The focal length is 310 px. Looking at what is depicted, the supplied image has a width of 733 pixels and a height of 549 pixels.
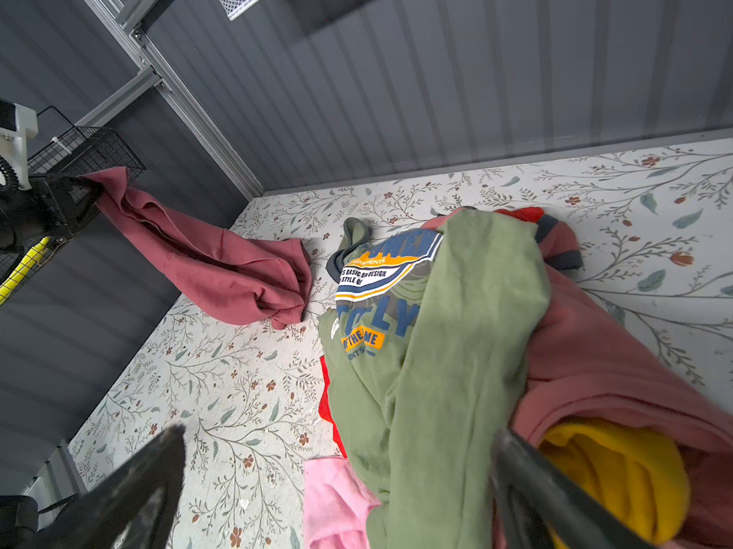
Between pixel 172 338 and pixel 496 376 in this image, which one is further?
pixel 172 338

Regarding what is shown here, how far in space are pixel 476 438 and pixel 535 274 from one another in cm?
10.8

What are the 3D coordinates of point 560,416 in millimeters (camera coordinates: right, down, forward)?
(99, 68, 172)

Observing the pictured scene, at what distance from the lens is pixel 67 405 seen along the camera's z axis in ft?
2.022

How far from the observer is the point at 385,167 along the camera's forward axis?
2.249ft

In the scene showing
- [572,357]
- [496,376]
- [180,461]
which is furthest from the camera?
[572,357]

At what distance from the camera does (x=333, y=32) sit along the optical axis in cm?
49.9

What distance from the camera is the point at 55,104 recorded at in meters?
0.560

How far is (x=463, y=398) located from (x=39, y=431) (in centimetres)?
86.0

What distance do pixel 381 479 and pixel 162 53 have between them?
911 millimetres

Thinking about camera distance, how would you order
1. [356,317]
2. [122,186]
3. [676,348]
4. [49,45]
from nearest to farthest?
1. [356,317]
2. [676,348]
3. [122,186]
4. [49,45]

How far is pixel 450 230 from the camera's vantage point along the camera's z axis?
25.8cm

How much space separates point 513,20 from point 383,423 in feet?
1.564

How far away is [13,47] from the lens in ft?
1.657

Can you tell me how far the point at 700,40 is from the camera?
369 millimetres

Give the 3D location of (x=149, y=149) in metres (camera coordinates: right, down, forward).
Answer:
(-0.536, -0.289, 0.707)

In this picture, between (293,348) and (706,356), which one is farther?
(293,348)

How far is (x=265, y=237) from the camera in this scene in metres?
0.738

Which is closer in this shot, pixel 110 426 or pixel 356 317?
pixel 356 317

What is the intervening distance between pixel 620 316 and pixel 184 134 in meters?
0.940

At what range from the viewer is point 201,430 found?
1.539 feet

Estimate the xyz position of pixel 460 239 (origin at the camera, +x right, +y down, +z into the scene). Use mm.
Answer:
(73, -26, 255)

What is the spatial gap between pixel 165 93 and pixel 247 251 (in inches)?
20.74
